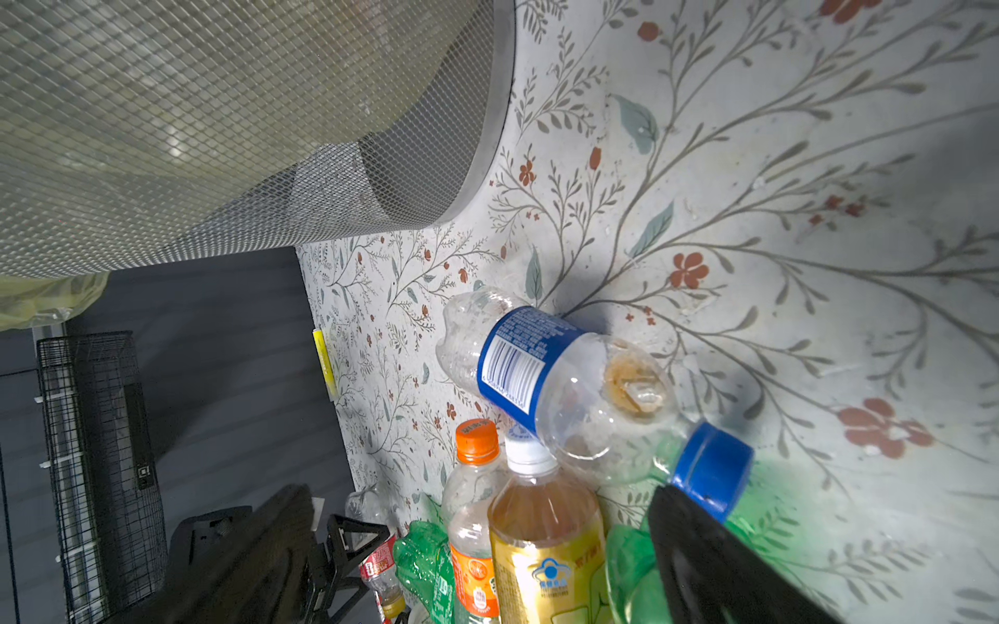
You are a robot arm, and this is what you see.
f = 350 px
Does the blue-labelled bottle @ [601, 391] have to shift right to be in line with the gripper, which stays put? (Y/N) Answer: N.
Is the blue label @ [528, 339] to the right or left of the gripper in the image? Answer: Right.
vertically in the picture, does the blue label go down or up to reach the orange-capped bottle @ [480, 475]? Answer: Down.
